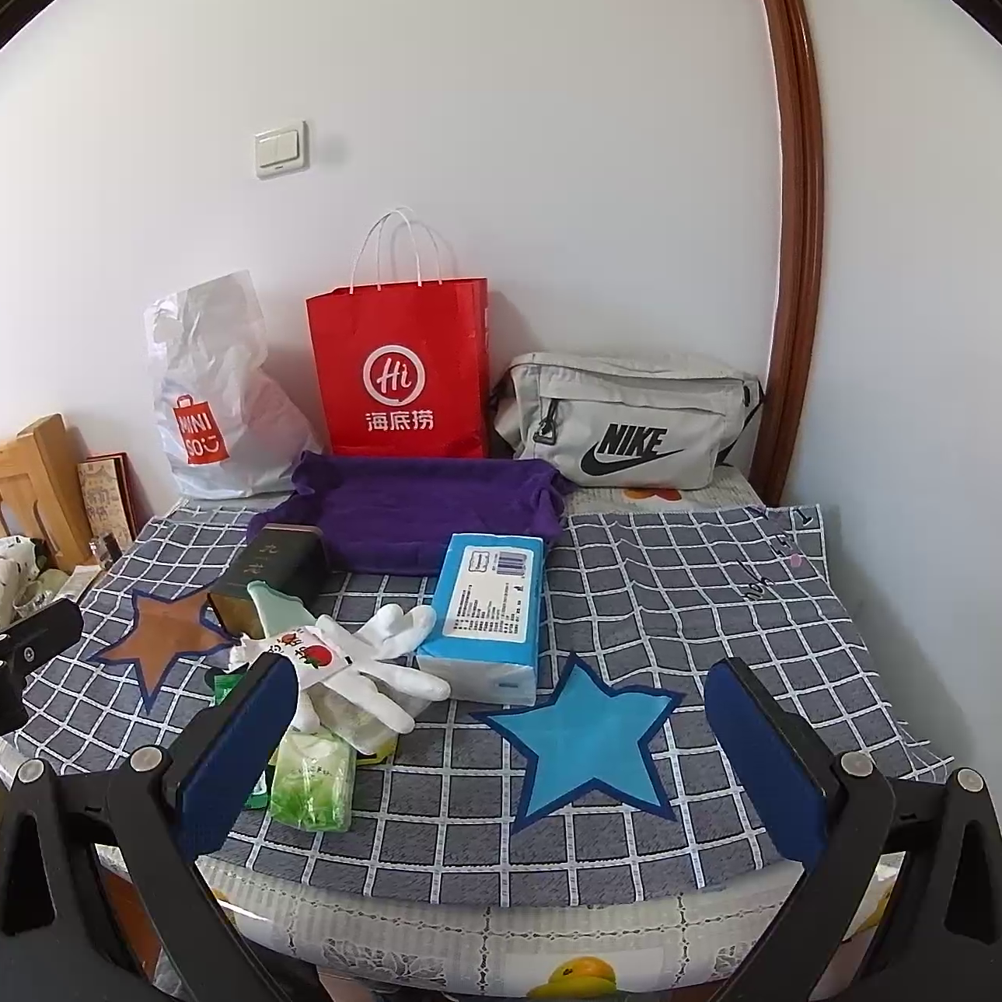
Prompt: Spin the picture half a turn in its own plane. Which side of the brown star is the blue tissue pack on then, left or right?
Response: left

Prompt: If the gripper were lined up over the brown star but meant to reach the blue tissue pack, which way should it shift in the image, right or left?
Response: right

